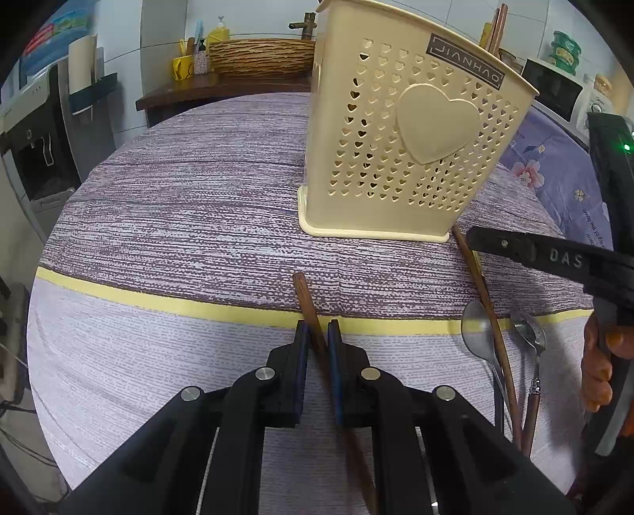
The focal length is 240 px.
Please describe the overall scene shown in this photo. The photo shows a round table covered with a purple and pale cloth divided by a yellow stripe, seen from behind a black two-jaw gripper. A cream perforated container stands on the table near several utensils, and a hand holds a black device at the right. Household items and a white tiled wall are visible in the background.
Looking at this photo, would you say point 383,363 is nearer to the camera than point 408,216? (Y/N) Y.
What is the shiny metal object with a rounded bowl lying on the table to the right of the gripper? A metal spoon.
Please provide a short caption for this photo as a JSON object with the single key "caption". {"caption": "A robotic gripper reaches over a round, cloth-covered table with utensils and a cream basket."}
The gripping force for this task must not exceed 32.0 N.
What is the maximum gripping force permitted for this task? The maximum permitted gripping force is 32.0 N.
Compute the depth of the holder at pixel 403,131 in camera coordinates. Approximately 10.9 cm.
